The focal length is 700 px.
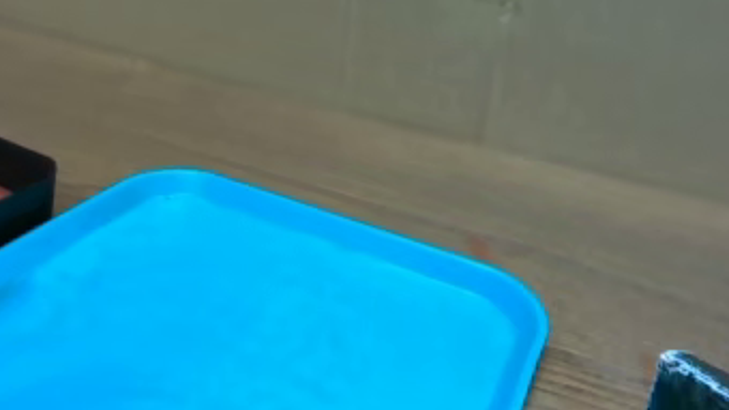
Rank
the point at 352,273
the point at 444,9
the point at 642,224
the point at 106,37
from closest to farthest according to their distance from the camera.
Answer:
the point at 352,273 → the point at 642,224 → the point at 444,9 → the point at 106,37

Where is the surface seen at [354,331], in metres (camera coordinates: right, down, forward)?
(-0.006, 0.068, 0.389)

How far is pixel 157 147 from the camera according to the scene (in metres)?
0.572

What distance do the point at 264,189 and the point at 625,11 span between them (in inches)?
12.19

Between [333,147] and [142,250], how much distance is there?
0.216m

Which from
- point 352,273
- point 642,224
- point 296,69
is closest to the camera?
point 352,273

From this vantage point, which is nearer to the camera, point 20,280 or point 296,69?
point 20,280

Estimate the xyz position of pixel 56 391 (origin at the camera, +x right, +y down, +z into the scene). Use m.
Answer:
(-0.147, 0.089, 0.331)

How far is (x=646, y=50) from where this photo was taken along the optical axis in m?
0.545

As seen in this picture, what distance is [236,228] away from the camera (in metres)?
0.465

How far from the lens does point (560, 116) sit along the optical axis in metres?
0.593

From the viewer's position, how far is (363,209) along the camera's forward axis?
513 millimetres

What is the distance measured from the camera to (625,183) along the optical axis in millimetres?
584

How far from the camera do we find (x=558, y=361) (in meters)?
0.388

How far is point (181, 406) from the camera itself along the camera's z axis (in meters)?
0.331

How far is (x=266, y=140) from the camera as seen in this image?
59.9 cm

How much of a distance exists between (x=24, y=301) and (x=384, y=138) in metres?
0.337

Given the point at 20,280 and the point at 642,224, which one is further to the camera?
the point at 642,224

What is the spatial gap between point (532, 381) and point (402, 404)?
74 millimetres

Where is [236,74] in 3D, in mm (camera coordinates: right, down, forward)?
(-135, -138, 718)

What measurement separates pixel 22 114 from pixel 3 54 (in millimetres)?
186

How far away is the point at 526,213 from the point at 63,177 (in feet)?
1.145

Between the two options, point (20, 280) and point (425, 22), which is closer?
point (20, 280)
